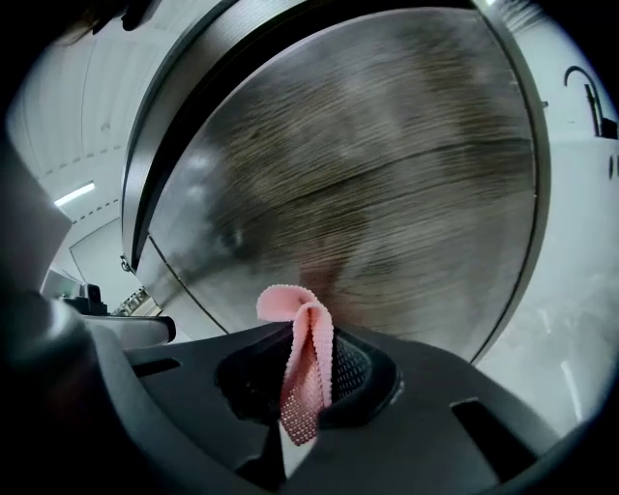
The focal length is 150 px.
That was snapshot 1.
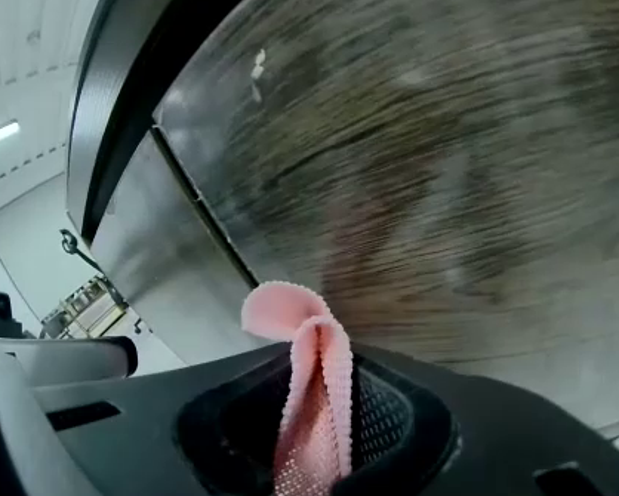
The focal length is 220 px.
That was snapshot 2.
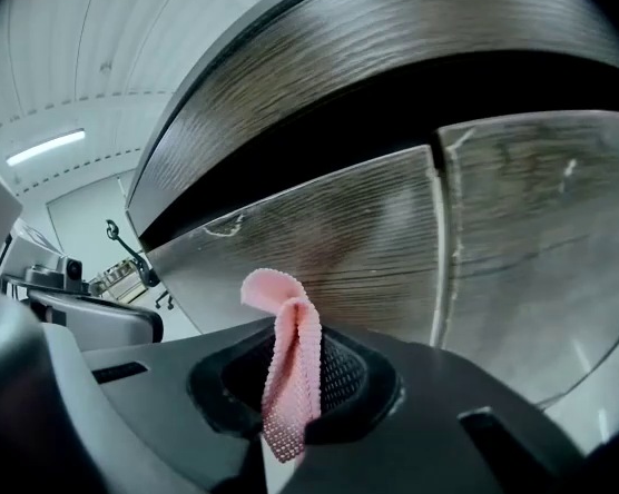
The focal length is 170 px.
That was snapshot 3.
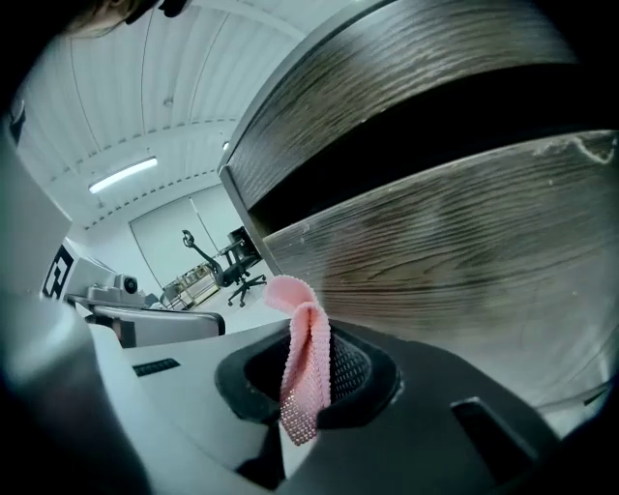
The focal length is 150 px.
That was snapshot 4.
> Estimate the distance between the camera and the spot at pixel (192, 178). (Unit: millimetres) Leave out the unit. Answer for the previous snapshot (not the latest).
95
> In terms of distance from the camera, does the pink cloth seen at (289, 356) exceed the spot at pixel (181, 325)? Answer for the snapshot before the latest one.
No
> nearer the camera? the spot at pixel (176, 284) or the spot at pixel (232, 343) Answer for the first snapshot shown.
spot at pixel (232, 343)
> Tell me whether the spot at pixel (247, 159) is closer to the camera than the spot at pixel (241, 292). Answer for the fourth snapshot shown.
Yes
